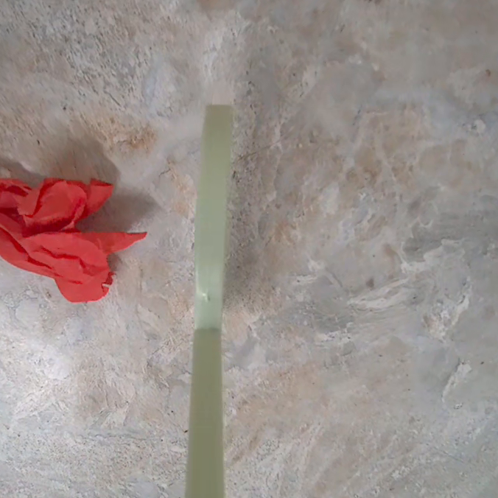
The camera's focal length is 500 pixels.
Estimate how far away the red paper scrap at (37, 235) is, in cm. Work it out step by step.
Real size ~ 4.3 cm
Edges: (17, 268), (73, 181)
Size in the image = sqrt((73 - 17)**2 + (268 - 181)**2) = 103 px
Distance = focal length * real size / size in the image = 500 * 4.3 / 103 = 20.9 cm
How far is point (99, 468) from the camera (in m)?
0.279
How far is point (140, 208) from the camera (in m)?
0.233
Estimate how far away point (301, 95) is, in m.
0.222
